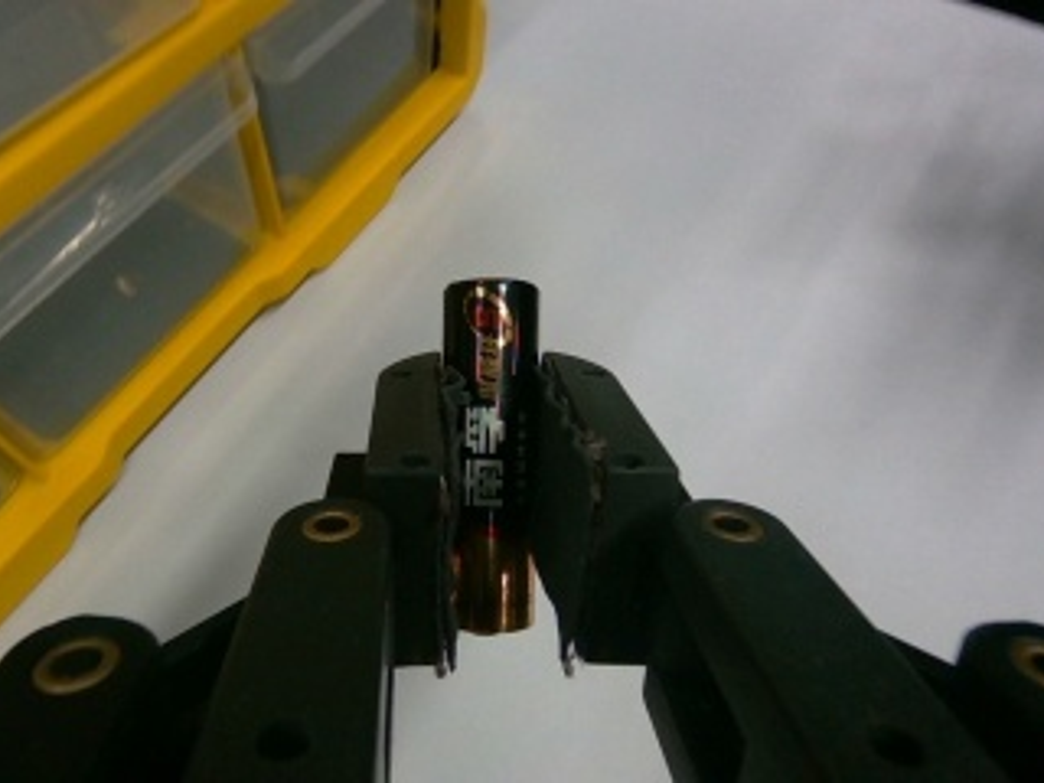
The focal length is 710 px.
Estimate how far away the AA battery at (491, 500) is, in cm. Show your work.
Real size ~ 4.5 cm
Edges: (491, 278), (491, 631)
Size in pixels = 631 - 278 = 353 px
Depth = focal length * real size / size in pixels = 710 * 4.5 / 353 = 9.1 cm
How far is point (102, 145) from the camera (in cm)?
17.7
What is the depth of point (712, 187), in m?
0.32
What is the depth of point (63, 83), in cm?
16.7
